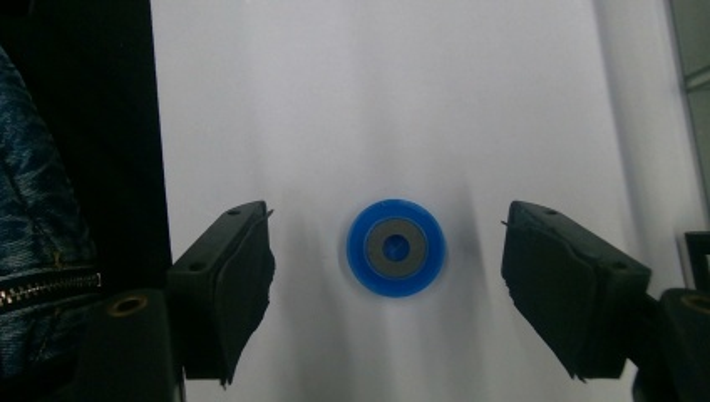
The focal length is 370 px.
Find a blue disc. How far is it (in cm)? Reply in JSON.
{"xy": [396, 238], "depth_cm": 11.1}
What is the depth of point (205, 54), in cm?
12.2
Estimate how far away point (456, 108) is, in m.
0.12
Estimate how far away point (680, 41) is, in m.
0.11
